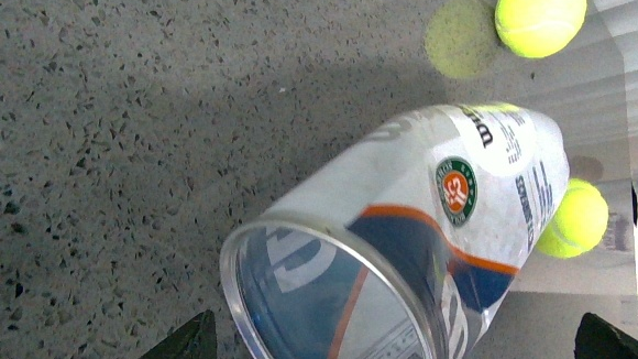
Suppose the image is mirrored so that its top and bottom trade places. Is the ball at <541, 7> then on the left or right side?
Right.
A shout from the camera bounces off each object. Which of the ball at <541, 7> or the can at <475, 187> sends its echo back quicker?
The can.
